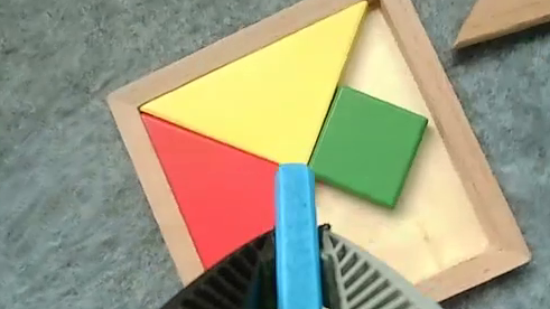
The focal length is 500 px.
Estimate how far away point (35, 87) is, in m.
0.207
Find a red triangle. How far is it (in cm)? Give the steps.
Location: (220, 194)
Opposite edges: (173, 192), (259, 157)
Size in pixels = √((259 − 173)² + (192 − 157)²) = 93 px
Real size ≈ 3.5 cm
Distance from the camera = focal length × real size ÷ size in pixels = 500 × 3.5 ÷ 93 = 18.8 cm
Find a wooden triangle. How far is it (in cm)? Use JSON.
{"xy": [511, 6], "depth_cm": 18.6}
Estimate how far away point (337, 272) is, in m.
0.109
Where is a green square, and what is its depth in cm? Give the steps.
Location: (370, 144)
Opposite edges: (348, 192), (385, 101)
Size in pixels = √((385 − 348)² + (192 − 101)²) = 98 px
Real size ≈ 3.6 cm
Distance from the camera = focal length × real size ÷ size in pixels = 500 × 3.6 ÷ 98 = 18.4 cm
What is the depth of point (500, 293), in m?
0.190
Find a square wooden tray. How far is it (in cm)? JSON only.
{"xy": [457, 124], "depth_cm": 18.6}
